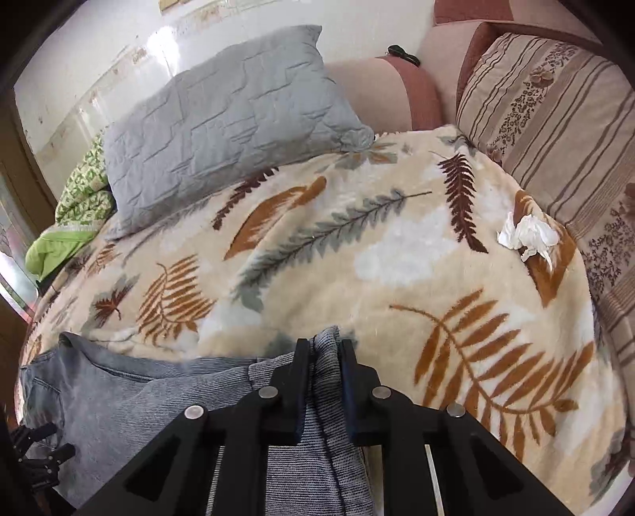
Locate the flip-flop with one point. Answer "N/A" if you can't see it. N/A
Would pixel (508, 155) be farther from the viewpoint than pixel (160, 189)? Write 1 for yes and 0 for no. 0
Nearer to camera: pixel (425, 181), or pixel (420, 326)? Pixel (420, 326).
